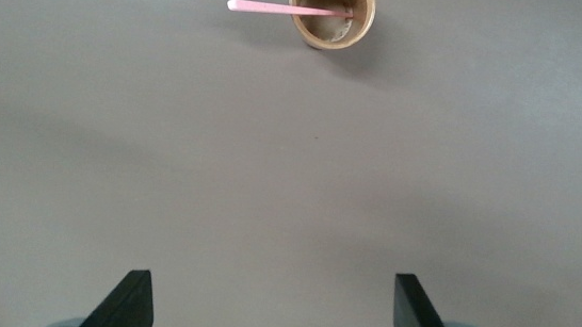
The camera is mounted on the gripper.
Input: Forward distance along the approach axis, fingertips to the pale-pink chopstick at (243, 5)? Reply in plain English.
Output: Measured along the approach axis, the fingertips are short of the pale-pink chopstick at (243, 5) by 7.1 inches.
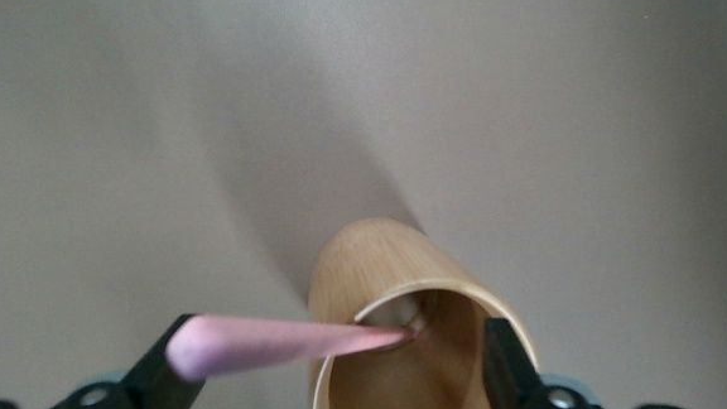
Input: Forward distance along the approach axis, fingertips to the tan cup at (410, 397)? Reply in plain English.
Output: Measured along the approach axis, the fingertips are short of the tan cup at (410, 397) by 2.3 inches.
